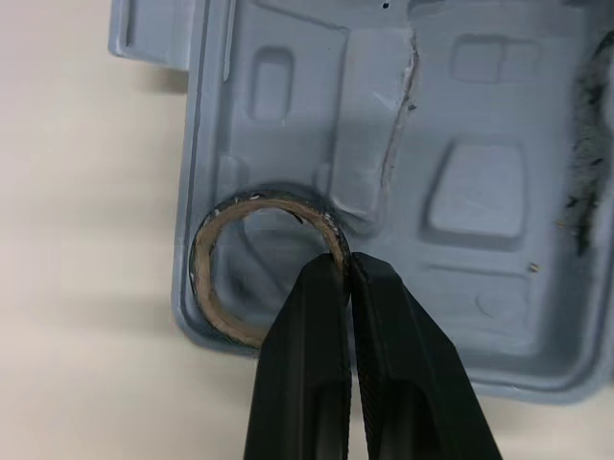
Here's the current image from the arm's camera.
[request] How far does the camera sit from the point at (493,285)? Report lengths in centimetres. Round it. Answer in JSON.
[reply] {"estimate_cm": 10}
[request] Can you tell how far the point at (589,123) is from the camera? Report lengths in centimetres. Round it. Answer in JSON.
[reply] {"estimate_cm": 10}
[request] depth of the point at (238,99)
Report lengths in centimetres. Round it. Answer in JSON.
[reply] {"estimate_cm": 11}
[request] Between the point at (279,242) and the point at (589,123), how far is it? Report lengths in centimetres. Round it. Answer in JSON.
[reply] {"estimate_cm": 9}
